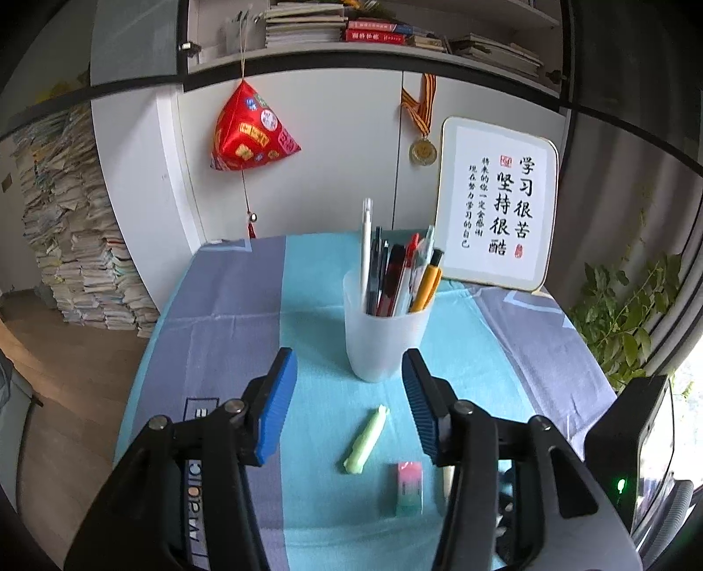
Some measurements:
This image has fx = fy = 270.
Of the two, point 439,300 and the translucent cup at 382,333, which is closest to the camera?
translucent cup at 382,333
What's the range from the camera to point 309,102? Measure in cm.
47.4
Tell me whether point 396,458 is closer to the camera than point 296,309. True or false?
true
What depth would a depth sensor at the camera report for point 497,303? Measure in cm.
33.1
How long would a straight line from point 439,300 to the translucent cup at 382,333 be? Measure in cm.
16.2
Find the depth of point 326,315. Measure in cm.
31.7
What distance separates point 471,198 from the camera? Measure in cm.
33.4
